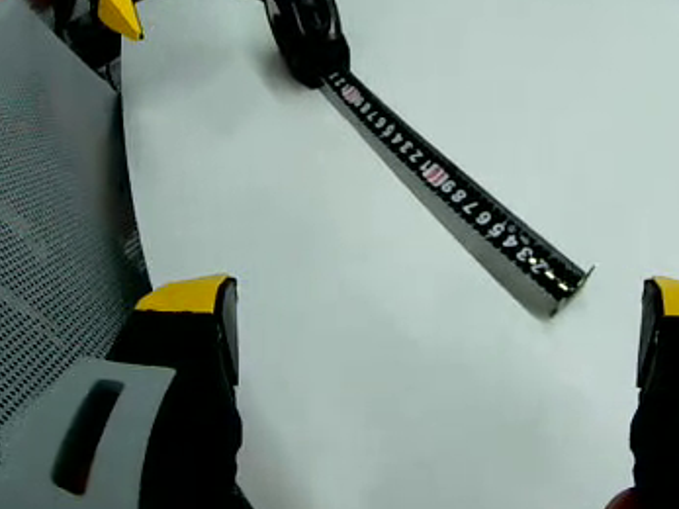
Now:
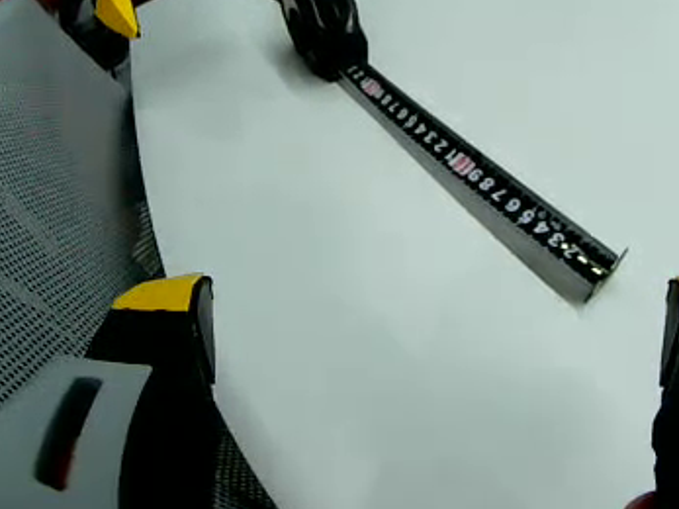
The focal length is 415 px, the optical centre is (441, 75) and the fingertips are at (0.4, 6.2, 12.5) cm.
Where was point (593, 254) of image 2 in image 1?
[560, 270]
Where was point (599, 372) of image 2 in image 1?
[564, 385]
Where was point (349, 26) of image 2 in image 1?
[331, 33]
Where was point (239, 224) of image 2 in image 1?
[222, 230]
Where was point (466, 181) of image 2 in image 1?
[439, 192]
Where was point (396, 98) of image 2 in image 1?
[374, 107]
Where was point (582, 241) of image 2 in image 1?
[549, 257]
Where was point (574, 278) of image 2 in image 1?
[540, 294]
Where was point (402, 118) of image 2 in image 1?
[379, 127]
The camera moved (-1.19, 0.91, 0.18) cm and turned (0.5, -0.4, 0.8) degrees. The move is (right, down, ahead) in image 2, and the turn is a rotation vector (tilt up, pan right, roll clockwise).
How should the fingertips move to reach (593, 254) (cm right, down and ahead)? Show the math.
Same point in image 1: (560, 270)
Lens distortion: too large to triangulate
Estimated depth ≈ 17.1 cm
Right of the camera ≈ 7.1 cm
Down from the camera ≈ 8.3 cm
Offset = (right, down, depth) − fingertips = (7.1, 8.3, 17.1) − (0.4, 6.2, 12.5) = (6.7, 2.1, 4.6) cm
Is that point where the fingertips would close? no
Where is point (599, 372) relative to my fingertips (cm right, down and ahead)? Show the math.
Same point in image 1: (564, 385)
Lens distortion: too large to triangulate
Estimated depth ≈ 13.7 cm
Right of the camera ≈ 6.9 cm
Down from the camera ≈ 13.0 cm
Offset = (right, down, depth) − fingertips = (6.9, 13.0, 13.7) − (0.4, 6.2, 12.5) = (6.5, 6.8, 1.2) cm
Is that point where the fingertips would close? no
